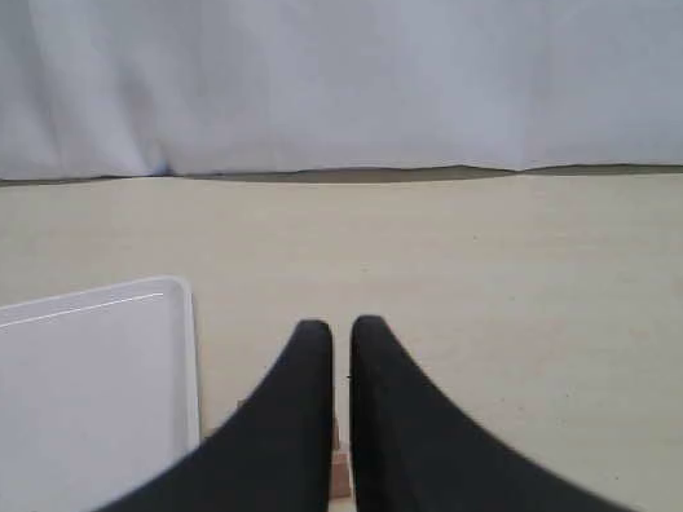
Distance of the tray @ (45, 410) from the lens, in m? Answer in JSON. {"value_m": 0.419}
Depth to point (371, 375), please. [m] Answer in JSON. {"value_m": 0.094}
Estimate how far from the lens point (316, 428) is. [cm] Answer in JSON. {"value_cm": 8.0}
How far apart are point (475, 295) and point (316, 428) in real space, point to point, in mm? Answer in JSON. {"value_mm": 427}
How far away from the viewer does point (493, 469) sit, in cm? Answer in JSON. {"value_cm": 6.9}
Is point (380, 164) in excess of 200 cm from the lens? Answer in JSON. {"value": false}
